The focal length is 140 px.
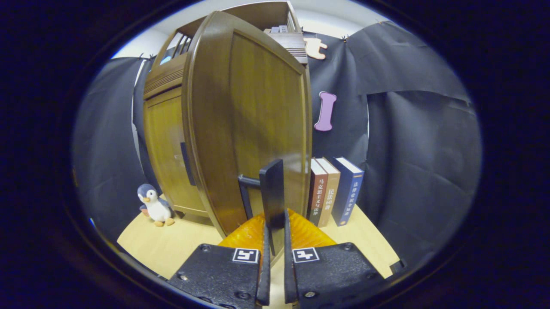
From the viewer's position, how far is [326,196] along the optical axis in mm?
413

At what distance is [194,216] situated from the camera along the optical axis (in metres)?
0.533

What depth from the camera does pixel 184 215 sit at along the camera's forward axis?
0.525m

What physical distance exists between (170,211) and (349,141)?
4.081ft

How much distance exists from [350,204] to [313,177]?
194 mm

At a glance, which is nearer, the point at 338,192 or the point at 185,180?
the point at 185,180

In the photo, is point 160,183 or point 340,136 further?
point 340,136

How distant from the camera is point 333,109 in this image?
0.853 metres

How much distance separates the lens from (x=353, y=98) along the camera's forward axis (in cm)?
82.5

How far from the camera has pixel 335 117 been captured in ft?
2.864

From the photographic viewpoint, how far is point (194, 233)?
0.416m

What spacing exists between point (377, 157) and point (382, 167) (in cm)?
10.0

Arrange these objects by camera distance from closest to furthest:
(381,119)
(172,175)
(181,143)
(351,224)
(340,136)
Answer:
(181,143) < (172,175) < (351,224) < (381,119) < (340,136)

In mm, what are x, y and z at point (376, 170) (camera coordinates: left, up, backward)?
(-716, -100, -786)

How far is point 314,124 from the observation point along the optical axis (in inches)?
34.28

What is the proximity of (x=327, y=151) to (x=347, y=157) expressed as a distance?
0.192 metres

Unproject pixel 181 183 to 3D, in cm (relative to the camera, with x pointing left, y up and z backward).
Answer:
(33.3, -10.0, -39.0)

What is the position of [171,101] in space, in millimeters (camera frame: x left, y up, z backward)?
(320, 194, -293)

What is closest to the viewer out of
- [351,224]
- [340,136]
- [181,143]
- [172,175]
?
[181,143]

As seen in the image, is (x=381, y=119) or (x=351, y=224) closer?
(x=351, y=224)

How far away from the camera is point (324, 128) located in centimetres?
89.4

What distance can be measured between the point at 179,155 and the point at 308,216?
501 mm

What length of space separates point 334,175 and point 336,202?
19.3cm
